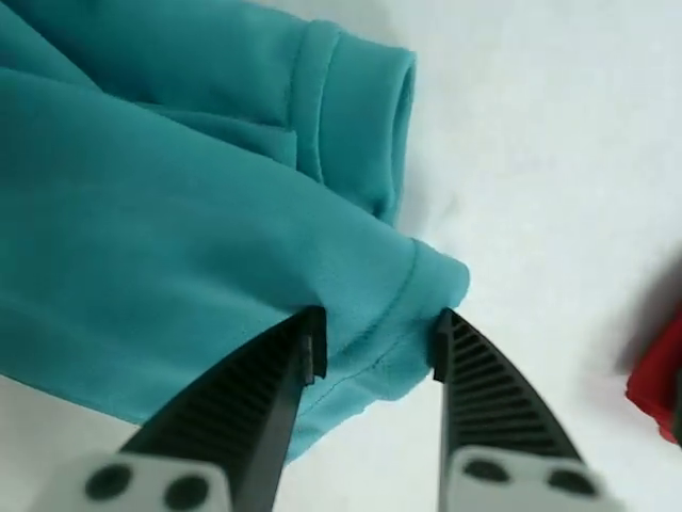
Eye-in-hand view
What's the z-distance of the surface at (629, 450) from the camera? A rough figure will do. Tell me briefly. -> Looks like 8 in.
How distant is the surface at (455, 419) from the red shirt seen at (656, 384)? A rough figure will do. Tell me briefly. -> About 4 in apart.
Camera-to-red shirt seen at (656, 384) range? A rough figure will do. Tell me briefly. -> Around 6 in.
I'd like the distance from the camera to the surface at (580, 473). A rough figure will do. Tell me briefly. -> It's roughly 3 in from the lens.
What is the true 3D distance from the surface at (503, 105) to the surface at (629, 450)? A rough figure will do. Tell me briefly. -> Approximately 6 in.
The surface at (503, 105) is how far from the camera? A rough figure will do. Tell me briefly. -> The camera is 5 in from the surface at (503, 105).
